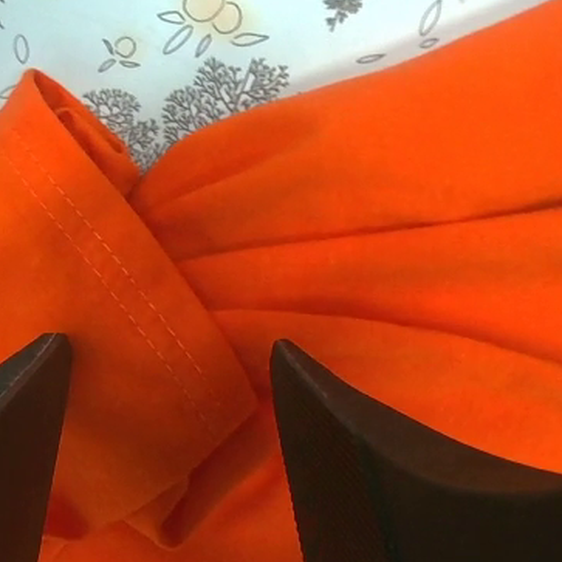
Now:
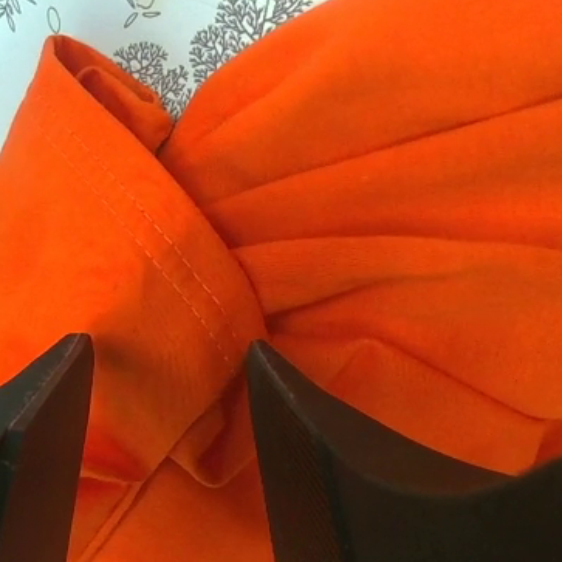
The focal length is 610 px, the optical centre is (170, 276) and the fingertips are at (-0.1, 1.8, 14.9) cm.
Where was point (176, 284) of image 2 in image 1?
[147, 336]
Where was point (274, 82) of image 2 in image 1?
[255, 156]
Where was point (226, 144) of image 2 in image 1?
[199, 207]
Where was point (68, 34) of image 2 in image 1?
[39, 68]
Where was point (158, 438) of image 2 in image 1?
[113, 498]
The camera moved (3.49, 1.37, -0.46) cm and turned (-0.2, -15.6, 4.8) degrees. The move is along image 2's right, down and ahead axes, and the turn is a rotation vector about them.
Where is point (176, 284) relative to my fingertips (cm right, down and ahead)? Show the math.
Same point in image 1: (147, 336)
Lens distortion: small
Corrected for the turn = (147, 336) rotated by (0.2, 15.6, -4.8) degrees = (321, 330)
Shift in x = 321 − 176 = 145 px
Pixels from centre = 321 − 170 = 151 px
Depth = (focal length × move right − pixels from centre × move ahead) / shift = (610 × 3.49 − 151 × (-0.46)) / 145 = (2128.9 − (-69.46)) / 145 = 2198.36 / 145 = 15.2 cm
Right of the camera = (x − centre x) × depth / focal length = (176 − 170) × 15.2 / 610 = 0.1 cm
Down from the camera = (y − centre y) × depth / focal length = (284 − 276) × 15.2 / 610 = 0.2 cm
From the fingertips = (right, down, depth) − fingertips = (0.1, 0.2, 15.2) − (-0.1, 1.8, 14.9) = (0.2, -1.6, 0.3) cm
Between the fingers? maybe
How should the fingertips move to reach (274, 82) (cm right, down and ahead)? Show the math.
Same point in image 1: (255, 156)
Lens distortion: small
Corrected for the turn = (255, 156) rotated by (0.2, 15.6, -4.8) degrees = (424, 130)
Shift in x = 424 − 274 = 150 px
Pixels from centre = 424 − 170 = 254 px
Depth = (focal length × move right − pixels from centre × move ahead) / shift = (610 × 3.49 − 254 × (-0.46)) / 150 = (2128.9 − (-116.84)) / 150 = 2245.74 / 150 = 15.0 cm
Right of the camera = (x − centre x) × depth / focal length = (274 − 170) × 15.0 / 610 = 2.6 cm
Down from the camera = (y − centre y) × depth / focal length = (82 − 276) × 15.0 / 610 = -4.8 cm
From the fingertips = (right, down, depth) − fingertips = (2.6, -4.8, 15.0) − (-0.1, 1.8, 14.9) = (2.7, -6.6, 0.1) cm
Between the fingers? no
